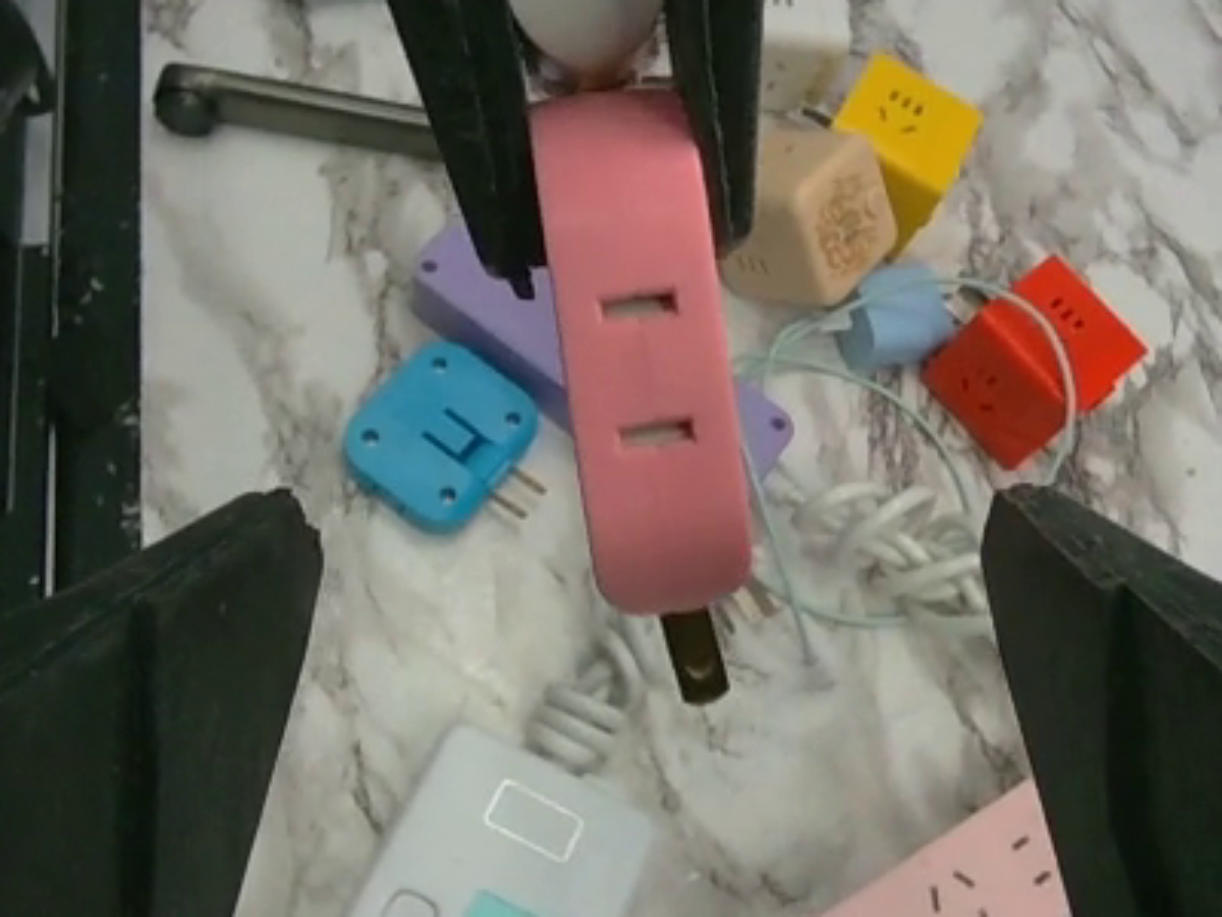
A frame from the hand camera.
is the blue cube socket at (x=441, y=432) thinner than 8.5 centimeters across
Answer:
Yes
